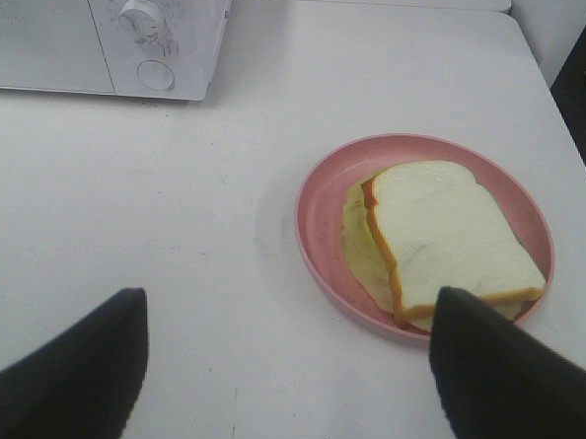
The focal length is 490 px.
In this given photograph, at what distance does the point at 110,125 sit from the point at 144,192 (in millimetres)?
102

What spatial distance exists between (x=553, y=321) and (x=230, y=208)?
0.282m

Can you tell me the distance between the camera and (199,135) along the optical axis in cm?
50.3

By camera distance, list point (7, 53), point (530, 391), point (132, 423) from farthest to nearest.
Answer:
point (7, 53) → point (132, 423) → point (530, 391)

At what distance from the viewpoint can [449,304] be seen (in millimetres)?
112

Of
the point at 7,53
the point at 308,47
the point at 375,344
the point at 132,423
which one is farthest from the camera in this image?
the point at 308,47

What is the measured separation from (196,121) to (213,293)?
204 mm

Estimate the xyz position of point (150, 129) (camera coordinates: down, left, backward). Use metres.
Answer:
(-0.093, 0.147, -0.505)

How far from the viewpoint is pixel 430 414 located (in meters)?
0.350

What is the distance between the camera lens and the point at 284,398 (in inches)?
13.83

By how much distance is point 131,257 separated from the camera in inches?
16.28

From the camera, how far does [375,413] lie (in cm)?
34.8

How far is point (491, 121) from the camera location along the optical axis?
53.8cm

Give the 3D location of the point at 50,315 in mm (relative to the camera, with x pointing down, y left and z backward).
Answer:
(72, 184, -381)

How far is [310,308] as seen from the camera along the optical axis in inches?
15.44

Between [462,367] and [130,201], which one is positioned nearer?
[462,367]

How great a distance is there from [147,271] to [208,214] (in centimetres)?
7.4

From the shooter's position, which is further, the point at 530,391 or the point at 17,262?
the point at 17,262

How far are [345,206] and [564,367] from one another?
13.68 inches

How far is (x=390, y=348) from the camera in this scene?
0.376 m

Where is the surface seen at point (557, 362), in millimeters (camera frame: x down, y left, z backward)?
(24, -45, -86)

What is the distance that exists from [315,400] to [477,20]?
55.4cm

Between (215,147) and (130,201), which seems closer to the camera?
(130,201)
